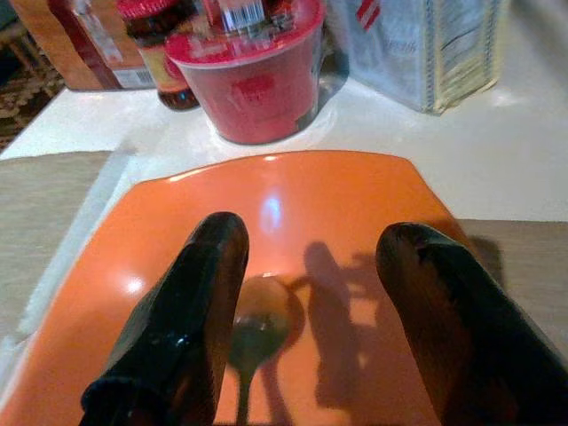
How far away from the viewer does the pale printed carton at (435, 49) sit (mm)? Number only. 223
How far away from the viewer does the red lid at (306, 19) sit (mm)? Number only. 253
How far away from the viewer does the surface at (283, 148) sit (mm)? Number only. 297
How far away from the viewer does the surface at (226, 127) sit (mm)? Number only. 300
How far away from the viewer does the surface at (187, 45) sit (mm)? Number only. 271
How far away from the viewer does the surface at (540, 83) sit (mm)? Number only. 269
